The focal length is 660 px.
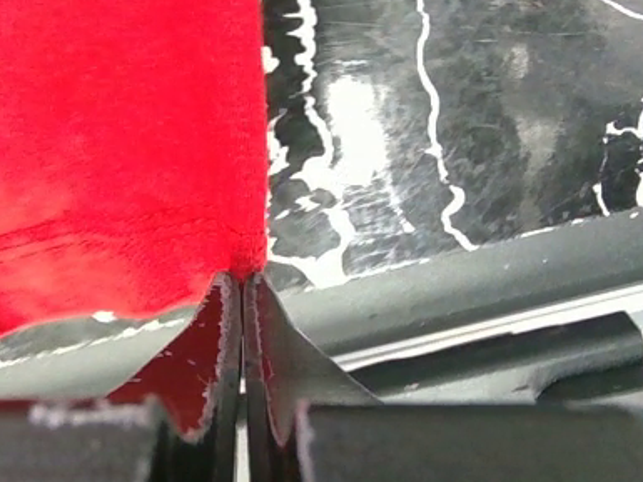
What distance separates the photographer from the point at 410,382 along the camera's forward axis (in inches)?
8.17

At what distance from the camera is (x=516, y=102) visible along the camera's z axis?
15.9 centimetres

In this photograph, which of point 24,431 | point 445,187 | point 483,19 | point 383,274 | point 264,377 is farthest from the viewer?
point 383,274

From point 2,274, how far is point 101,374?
0.174ft

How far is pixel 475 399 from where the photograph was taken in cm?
20.7

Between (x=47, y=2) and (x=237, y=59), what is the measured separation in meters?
0.043

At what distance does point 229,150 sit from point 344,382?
0.078 m

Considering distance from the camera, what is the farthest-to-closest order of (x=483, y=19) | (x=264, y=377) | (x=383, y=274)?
(x=383, y=274) > (x=483, y=19) > (x=264, y=377)

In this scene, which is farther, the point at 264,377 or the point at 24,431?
the point at 264,377

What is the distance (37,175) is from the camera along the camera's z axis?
153mm

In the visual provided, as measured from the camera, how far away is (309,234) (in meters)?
0.172

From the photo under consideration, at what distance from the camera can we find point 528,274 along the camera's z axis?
20.9cm

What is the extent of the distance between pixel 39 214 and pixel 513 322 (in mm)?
146

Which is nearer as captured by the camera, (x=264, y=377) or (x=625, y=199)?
(x=264, y=377)

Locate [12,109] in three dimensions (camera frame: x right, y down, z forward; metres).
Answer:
(-0.072, -0.031, 0.144)

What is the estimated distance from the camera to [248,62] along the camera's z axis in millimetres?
142

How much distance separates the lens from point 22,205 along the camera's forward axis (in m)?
0.156

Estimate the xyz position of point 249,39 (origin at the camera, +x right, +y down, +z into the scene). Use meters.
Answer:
(-0.016, -0.044, 0.140)

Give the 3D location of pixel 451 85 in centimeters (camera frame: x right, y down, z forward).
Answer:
(3.0, -3.6, 15.5)

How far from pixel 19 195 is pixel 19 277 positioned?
0.023 m

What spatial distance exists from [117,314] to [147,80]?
68 millimetres

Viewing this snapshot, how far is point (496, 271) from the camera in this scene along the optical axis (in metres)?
0.207

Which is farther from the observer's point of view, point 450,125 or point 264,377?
point 450,125
